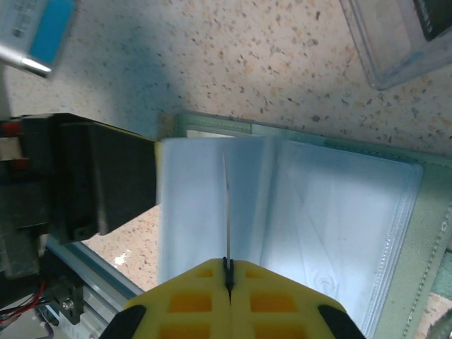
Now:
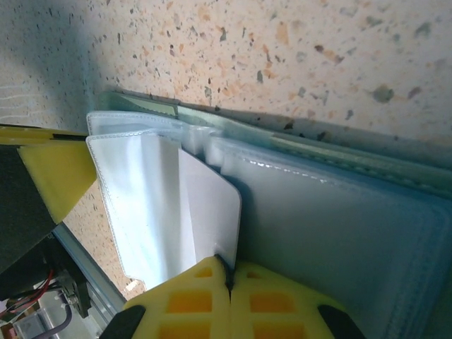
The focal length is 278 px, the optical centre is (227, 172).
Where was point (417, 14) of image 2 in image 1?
[324, 90]
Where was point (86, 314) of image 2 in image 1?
[78, 320]
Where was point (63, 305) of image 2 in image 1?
[43, 323]
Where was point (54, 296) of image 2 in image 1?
[32, 316]
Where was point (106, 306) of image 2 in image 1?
[107, 302]
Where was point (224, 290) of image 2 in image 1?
on the gripper
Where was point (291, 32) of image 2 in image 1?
[277, 92]
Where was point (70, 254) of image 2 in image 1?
[67, 262]
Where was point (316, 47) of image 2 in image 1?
[288, 99]
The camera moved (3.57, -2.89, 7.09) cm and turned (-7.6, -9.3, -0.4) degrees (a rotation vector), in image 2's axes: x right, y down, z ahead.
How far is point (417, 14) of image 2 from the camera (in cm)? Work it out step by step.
Match in image 1: (324, 90)
Lens distortion: small
With the camera's turn undone = (324, 90) rotated by (7.6, 9.3, 0.4) degrees = (386, 41)
Disparity in x = 386 - 417 = -31 px
Pixels from centre = 386 - 227 = 159 px
Depth = (focal length × move right - pixels from centre × move ahead) / disparity = (278 × 3.57 - 159 × 7.09) / (-31) = (992.46 - 1127.31) / (-31) = -134.85 / (-31) = 4.3 cm
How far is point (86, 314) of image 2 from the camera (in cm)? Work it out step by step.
Match in image 1: (78, 320)
Lens distortion: small
With the camera's turn undone = (78, 320) rotated by (7.6, 9.3, 0.4) degrees = (137, 267)
Disparity in x = 137 - 86 = 51 px
Pixels from centre = 137 - 227 = -90 px
Depth = (focal length × move right - pixels from centre × move ahead) / disparity = (278 × 3.57 - (-90) × 7.09) / 51 = (992.46 - (-638.1)) / 51 = 1630.56 / 51 = 32.0 cm
